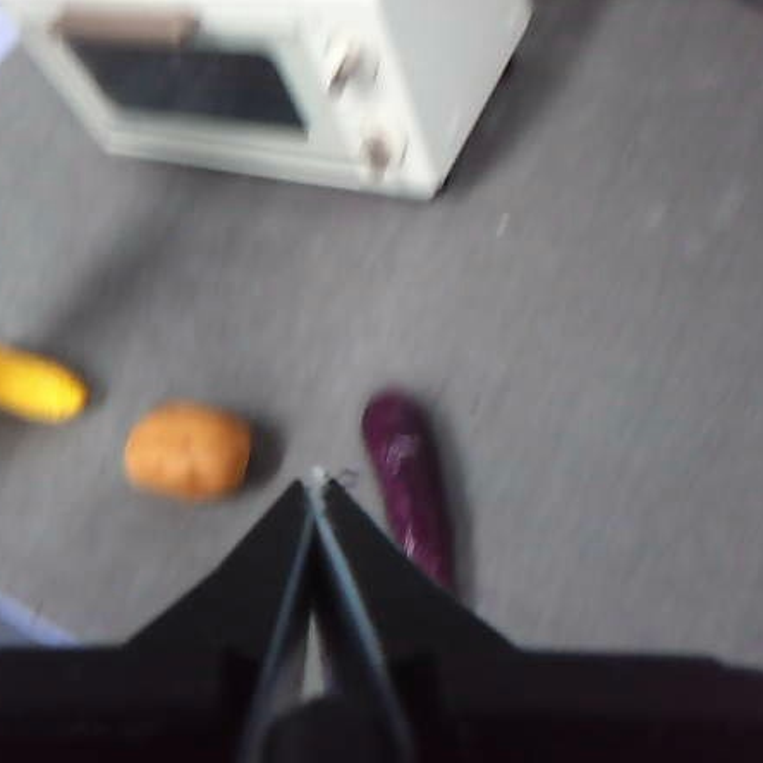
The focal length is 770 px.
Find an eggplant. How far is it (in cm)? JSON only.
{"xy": [411, 485], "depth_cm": 45.9}
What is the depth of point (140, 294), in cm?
67.5
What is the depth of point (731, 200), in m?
0.533
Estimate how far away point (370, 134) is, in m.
0.557
